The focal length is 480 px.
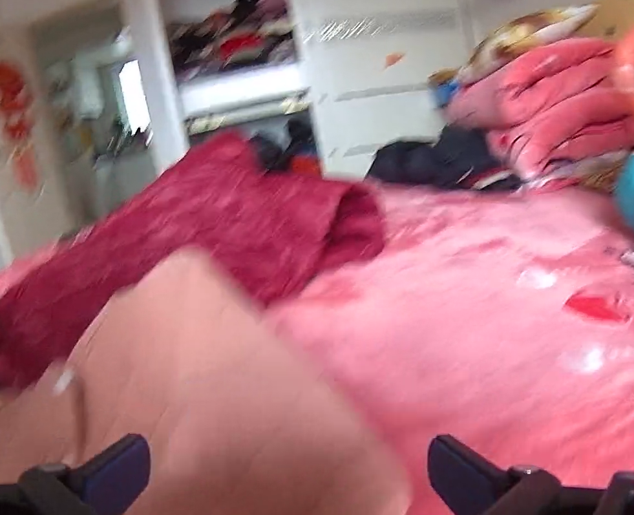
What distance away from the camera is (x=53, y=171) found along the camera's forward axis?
306.1 cm

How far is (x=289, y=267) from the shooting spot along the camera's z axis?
607 mm

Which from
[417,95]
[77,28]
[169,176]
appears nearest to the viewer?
[169,176]

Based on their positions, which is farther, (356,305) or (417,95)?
(417,95)

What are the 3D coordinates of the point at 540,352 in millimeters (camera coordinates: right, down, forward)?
(208, 82, 405)

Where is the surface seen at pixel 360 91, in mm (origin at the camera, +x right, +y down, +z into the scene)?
(231, -869, 2402)

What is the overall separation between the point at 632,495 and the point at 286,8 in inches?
106.21

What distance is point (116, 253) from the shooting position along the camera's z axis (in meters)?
0.633

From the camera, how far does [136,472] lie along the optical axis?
0.105 meters

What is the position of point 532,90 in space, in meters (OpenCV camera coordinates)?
(0.500, -0.402, 0.999)

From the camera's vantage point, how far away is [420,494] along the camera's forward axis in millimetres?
276

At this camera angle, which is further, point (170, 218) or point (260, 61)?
point (260, 61)

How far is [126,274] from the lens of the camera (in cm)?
60.7

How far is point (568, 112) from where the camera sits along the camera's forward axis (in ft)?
3.208

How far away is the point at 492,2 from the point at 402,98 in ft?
2.332

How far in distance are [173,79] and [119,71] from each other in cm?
120.1

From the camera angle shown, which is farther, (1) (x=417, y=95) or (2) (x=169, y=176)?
(1) (x=417, y=95)

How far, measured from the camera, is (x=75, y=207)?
3313mm

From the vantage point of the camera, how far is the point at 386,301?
56.9 centimetres

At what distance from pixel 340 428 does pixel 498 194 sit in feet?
2.848

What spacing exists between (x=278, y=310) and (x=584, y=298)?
0.363 metres

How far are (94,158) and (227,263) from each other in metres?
3.343

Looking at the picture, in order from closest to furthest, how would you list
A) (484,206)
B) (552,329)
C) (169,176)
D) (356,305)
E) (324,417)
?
(324,417)
(552,329)
(356,305)
(169,176)
(484,206)
